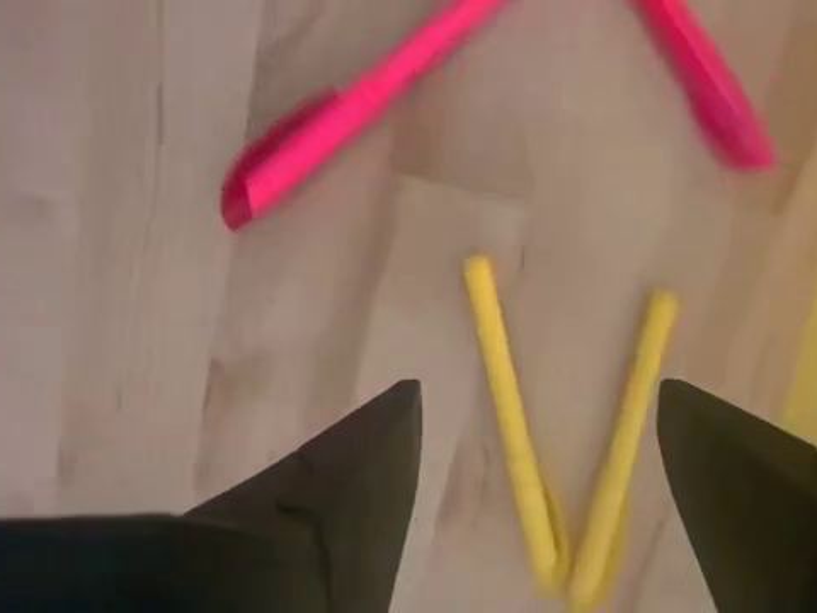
Determine the left-right offset of the pink marker at (x=725, y=116) from the fingertips. A rough figure will do.
=> Right: 7 centimeters.
Determine the left-right offset of the yellow marker at (x=605, y=535) from the fingertips. A rough figure will do.
=> Right: 3 centimeters.
Approach-axis distance from fingertips to the yellow marker at (x=605, y=535), please. A rough figure will do.
=> Approximately 8 centimeters.
How far is the pink marker at (x=725, y=116) from the tool's pointing line, up or down, in the wrist camera image? A rough figure will do.
=> Up: 5 centimeters.
Vertical offset of the yellow marker at (x=605, y=535) w.r.t. gripper axis, gripper frame. A rough figure will do.
=> Down: 11 centimeters.
